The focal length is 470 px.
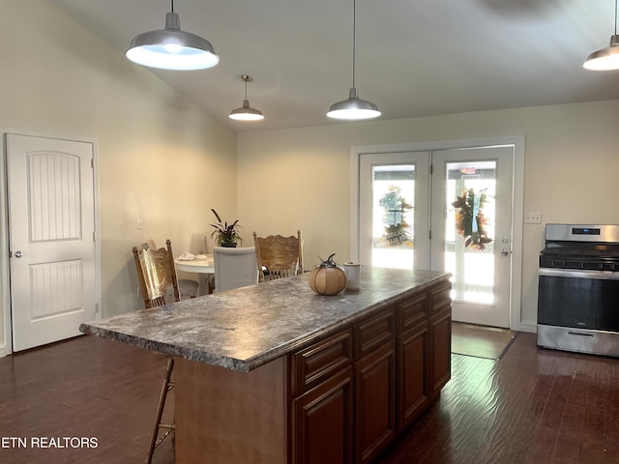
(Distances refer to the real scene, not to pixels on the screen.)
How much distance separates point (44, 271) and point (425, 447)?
3.64 metres

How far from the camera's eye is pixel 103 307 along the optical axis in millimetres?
4855

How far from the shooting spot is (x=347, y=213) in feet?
19.1

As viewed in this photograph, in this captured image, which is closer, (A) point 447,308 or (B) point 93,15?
(A) point 447,308

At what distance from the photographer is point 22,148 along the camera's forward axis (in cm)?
413

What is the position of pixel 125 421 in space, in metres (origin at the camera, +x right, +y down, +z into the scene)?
(-1.12, 1.15, 2.87)

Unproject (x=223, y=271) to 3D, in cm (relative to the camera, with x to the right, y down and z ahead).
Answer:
(-78, 35, 430)

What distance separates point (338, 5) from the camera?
11.4 feet

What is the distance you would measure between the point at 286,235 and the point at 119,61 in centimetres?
280

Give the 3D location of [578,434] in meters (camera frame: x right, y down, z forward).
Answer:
(1.55, 1.16, 2.72)

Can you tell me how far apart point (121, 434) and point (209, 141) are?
4107 millimetres

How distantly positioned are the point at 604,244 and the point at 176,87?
4.73 m

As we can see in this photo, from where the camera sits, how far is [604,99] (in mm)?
4418

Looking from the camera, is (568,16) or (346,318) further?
(568,16)

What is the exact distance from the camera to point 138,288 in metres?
5.17

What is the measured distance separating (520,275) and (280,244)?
2.49 metres

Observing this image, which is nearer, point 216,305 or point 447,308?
point 216,305

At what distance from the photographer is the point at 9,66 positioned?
3.99 meters

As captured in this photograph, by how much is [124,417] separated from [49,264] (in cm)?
213

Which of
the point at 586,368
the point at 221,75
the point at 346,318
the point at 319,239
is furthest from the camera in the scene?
the point at 319,239

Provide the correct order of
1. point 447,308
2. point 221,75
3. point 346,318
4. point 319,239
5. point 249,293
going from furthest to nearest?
1. point 319,239
2. point 221,75
3. point 447,308
4. point 249,293
5. point 346,318

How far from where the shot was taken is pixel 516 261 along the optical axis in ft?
16.0

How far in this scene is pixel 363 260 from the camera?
5.76 m
